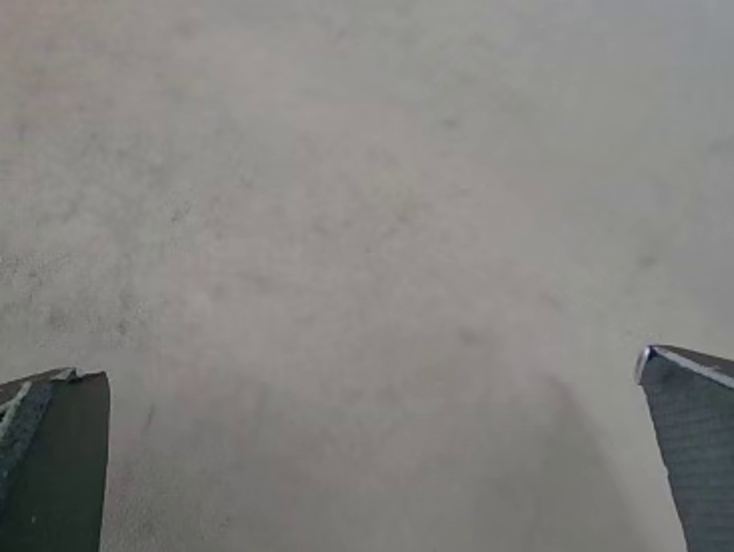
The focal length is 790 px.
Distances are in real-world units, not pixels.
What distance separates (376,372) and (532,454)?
0.025m

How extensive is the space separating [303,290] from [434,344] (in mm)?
22

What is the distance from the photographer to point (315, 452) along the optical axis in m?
0.105

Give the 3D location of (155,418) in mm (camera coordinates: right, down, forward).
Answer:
(-29, 19, 104)

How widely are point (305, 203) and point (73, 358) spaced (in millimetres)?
47

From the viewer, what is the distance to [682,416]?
0.094 m

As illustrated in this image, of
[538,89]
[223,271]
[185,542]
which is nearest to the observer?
[185,542]

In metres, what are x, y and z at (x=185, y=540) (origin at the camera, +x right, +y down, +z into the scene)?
(-0.023, 0.033, 0.095)

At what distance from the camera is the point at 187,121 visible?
140 mm

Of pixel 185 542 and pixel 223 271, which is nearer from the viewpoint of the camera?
pixel 185 542

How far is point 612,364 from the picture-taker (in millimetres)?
123

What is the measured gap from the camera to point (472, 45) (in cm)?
16.6

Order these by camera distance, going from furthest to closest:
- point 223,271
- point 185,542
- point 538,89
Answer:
1. point 538,89
2. point 223,271
3. point 185,542

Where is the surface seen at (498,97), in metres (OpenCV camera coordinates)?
(0.025, -0.034, 0.157)

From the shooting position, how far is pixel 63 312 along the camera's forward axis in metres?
0.111

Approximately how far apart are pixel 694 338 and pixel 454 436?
0.148 ft

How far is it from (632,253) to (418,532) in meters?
0.065

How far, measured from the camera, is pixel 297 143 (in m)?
0.141

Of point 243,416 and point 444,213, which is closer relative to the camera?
point 243,416

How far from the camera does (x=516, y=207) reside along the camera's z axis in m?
0.141

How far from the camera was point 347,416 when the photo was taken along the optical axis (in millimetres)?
110

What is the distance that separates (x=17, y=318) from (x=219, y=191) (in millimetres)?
39

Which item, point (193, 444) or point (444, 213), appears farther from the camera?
point (444, 213)
